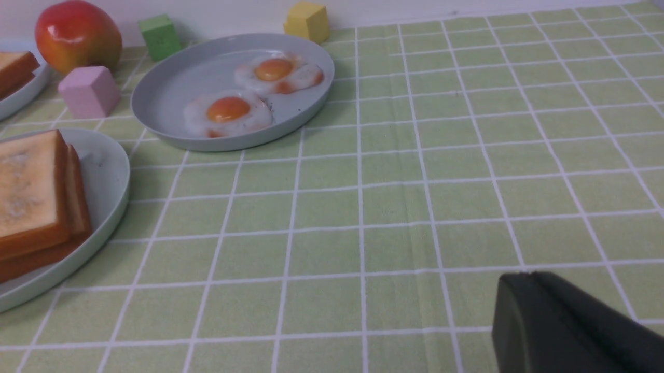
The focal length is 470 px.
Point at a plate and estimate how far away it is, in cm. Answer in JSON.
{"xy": [194, 73], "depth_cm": 49.1}
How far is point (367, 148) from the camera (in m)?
0.38
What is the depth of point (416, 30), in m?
0.52
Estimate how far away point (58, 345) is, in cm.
27.2
